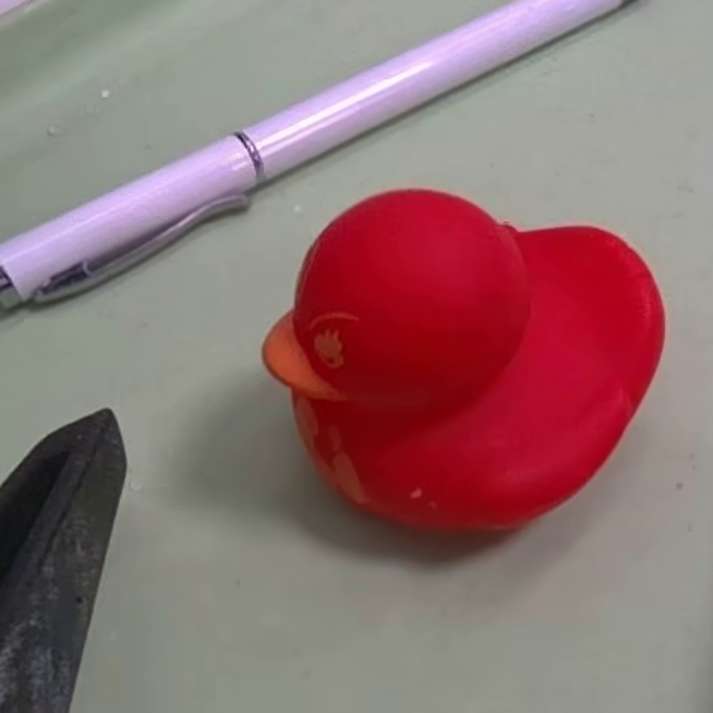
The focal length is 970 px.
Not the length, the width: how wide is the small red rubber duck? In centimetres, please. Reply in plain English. I'd put it at 4.7 cm.
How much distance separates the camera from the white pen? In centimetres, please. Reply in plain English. Its depth is about 15.3 cm.
